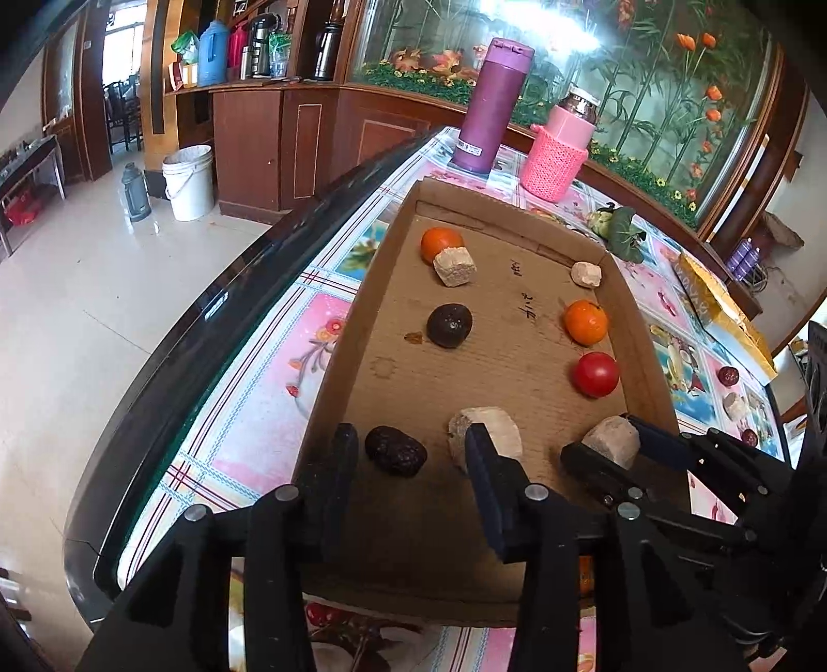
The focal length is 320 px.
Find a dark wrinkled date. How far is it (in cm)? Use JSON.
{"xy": [397, 453], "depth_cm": 12.7}
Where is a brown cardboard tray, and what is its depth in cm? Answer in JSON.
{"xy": [414, 551], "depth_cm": 11.7}
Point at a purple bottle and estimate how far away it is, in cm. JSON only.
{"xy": [498, 89], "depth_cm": 31.0}
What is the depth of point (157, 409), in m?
0.122
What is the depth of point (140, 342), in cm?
89.2
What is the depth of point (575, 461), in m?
0.136
